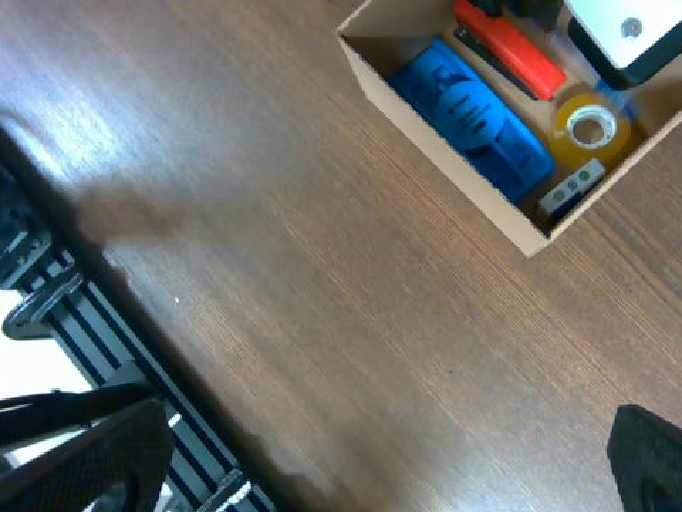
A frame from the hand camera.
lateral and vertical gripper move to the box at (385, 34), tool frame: 0.7 centimeters to the left, 7.8 centimeters up.
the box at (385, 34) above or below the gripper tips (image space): Above.
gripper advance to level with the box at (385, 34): 30.2 centimeters.
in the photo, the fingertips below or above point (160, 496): Above.
